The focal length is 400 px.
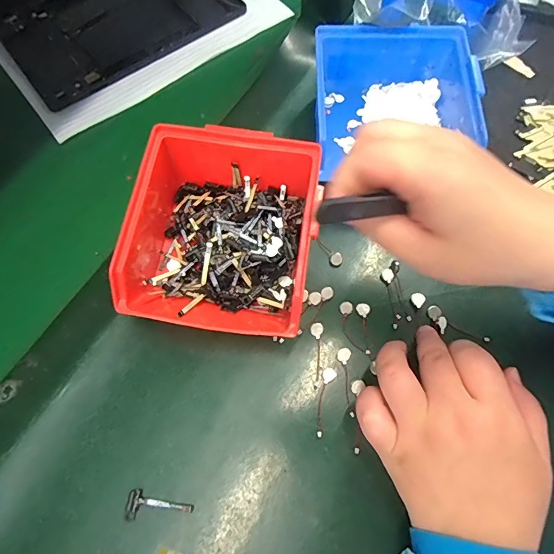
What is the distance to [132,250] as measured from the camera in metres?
0.297

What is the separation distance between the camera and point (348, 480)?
255 millimetres

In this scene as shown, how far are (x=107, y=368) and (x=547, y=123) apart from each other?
412 millimetres

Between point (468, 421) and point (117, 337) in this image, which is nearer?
point (468, 421)

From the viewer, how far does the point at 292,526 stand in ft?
0.813

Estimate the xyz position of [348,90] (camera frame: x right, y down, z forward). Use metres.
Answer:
(0.067, -0.174, 0.373)

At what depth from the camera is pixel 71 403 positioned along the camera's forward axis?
0.899 feet

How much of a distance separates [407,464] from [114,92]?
0.405 meters

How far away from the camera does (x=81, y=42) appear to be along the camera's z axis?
41.4 cm

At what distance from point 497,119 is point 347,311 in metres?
0.223

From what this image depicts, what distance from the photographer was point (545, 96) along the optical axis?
0.364m

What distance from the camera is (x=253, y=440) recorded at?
0.267 meters

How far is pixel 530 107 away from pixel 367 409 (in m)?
0.313

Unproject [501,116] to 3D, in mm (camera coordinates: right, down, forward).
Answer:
(198, -141, 351)

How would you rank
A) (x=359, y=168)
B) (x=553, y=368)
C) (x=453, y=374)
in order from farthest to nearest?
1. (x=553, y=368)
2. (x=453, y=374)
3. (x=359, y=168)

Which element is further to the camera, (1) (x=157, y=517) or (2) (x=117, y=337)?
(2) (x=117, y=337)

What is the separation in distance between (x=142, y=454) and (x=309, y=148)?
23.6 centimetres

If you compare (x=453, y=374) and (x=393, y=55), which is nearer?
(x=453, y=374)

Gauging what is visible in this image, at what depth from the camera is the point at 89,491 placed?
25.6cm

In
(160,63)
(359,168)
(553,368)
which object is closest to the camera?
(359,168)

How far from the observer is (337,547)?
24.2 cm

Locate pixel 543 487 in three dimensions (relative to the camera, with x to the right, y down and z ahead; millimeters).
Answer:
(138, 108, 206)

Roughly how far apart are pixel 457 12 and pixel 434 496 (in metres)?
0.377
